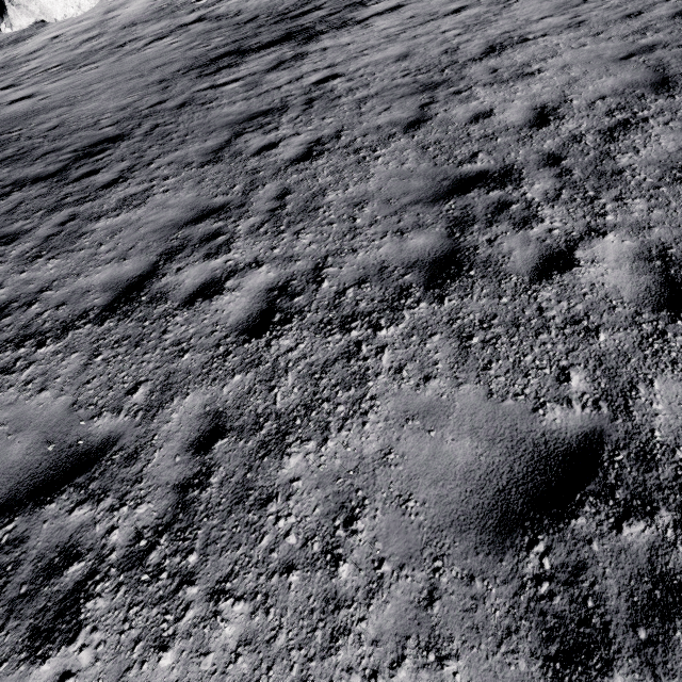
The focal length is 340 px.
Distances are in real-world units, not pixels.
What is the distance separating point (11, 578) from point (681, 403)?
210 inches

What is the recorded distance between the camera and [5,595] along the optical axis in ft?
8.34

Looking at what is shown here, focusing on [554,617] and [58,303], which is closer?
[554,617]

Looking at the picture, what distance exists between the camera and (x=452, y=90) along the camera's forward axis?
718 centimetres

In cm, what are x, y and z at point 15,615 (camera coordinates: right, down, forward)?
(-234, 197, 245)

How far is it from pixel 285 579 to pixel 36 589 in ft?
6.23

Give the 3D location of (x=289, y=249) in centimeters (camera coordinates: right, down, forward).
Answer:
(-71, -124, 466)

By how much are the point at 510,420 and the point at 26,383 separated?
5.05 m

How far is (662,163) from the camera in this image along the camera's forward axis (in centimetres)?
452

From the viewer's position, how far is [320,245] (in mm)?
4613

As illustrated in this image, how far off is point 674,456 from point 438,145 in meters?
5.44

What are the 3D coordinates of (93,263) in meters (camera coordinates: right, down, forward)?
(-3.78, -1.18, 5.20)

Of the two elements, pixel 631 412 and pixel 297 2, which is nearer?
pixel 631 412

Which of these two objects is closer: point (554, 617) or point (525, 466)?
point (554, 617)

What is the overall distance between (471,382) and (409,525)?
1309 millimetres

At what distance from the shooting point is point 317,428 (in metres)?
2.98

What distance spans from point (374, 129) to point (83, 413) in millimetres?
6674

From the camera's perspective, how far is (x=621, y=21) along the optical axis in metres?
7.88

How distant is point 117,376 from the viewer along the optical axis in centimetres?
370

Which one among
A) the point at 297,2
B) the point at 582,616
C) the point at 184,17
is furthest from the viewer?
the point at 184,17

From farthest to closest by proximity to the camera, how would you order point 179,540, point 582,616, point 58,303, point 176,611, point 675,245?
1. point 58,303
2. point 675,245
3. point 179,540
4. point 176,611
5. point 582,616

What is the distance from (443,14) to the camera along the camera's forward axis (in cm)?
1081

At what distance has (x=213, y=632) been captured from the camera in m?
2.22
